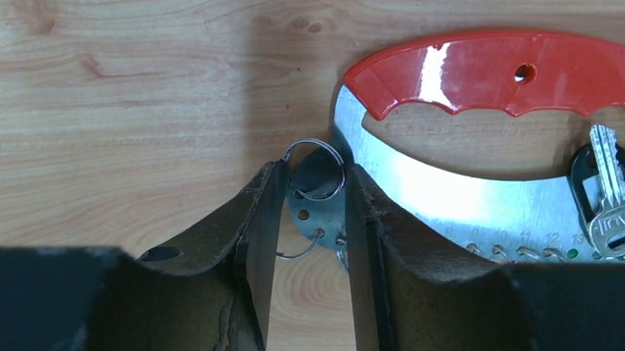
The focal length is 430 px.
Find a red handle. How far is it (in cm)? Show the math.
Location: (512, 70)
Edges: (515, 115), (517, 28)
Size in the image = sqrt((517 - 515)^2 + (115 - 28)^2) = 87 px
Actual size: about 2.9 cm
Depth = focal length * actual size / size in the image = 430 * 2.9 / 87 = 14.3 cm
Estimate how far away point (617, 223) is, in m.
0.154
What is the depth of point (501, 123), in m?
0.153
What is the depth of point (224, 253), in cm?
7.3
